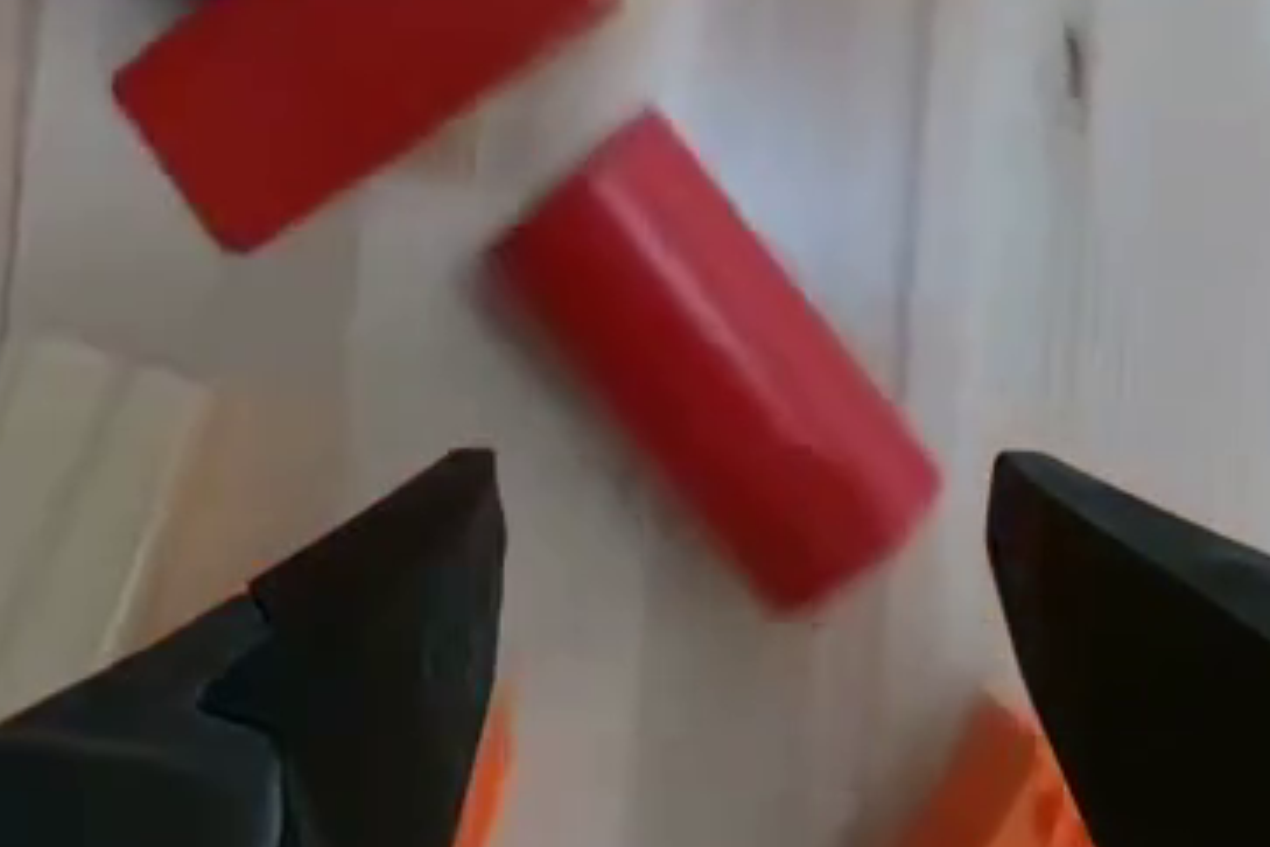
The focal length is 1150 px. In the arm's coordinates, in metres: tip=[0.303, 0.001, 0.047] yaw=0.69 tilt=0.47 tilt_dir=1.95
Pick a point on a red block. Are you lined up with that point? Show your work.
Red block: pixel (715, 355)
Spot straight below the gripper: (717, 487)
Gap right in the image: about -0.001 m
Gap up in the image: about 0.016 m
Image right, in the arm's axes = (cos(yaw), sin(yaw)) = (cos(0.69), sin(0.69)) = (0.771, 0.637)
Image up, in the arm's axes = (-sin(yaw), cos(yaw)) = (-0.637, 0.771)
Move = gap right * image right + gap up * image up = -0.001 * (0.771, 0.637) + 0.016 * (-0.637, 0.771) = (-0.011, 0.012) m
Target = tip + move = (0.303, 0.001) + (-0.011, 0.012) = (0.292, 0.013) m
Distance to move = sqrt((-0.011)^2 + 0.012^2) = 0.016 m
Lined up (within 0.02 m)? 0.016 < 0.02, so yes
